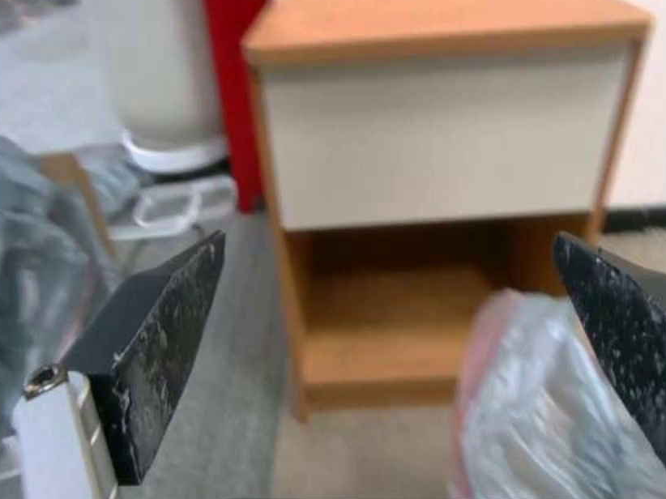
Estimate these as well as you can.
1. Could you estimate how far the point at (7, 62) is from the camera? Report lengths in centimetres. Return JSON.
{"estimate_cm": 221.6}
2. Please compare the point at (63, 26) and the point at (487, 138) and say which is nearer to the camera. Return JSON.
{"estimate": "point at (487, 138)"}
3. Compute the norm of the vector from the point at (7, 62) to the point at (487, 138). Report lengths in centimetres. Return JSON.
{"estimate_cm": 274.5}
